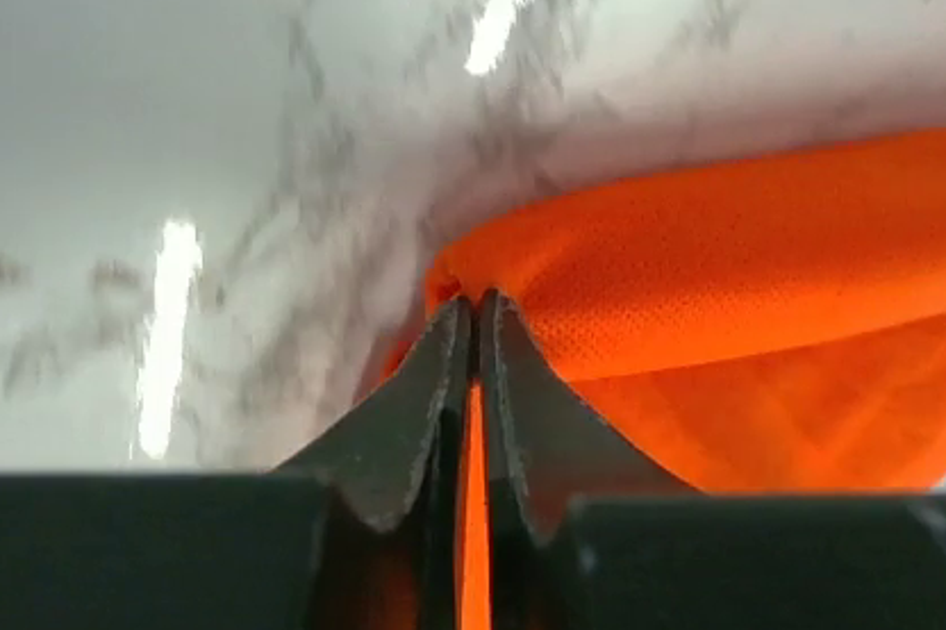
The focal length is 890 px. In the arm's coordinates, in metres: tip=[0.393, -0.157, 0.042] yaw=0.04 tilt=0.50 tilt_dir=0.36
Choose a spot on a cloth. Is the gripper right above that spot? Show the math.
Cloth: pixel (822, 319)
Going straight down, the gripper lands at: (436, 256)
Error right in the picture ≈ 0.076 m
Error up in the picture ≈ -0.030 m
Picture right, in the arm's axes = (cos(yaw), sin(yaw)) = (cos(0.04), sin(0.04)) = (0.999, 0.040)
Picture up, in the arm's axes = (-sin(yaw), cos(yaw)) = (-0.040, 0.999)
Move = error right × picture right + error up × picture up = 0.076 × (0.999, 0.040) + (-0.030) × (-0.040, 0.999) = (0.077, -0.027) m
Target = tip + move = (0.393, -0.157) + (0.077, -0.027) = (0.470, -0.184) m
Distance to move = √(0.077² + (-0.027)²) = 0.082 m
Lined up (within 0.02 m)? 0.082 ≥ 0.02, so no
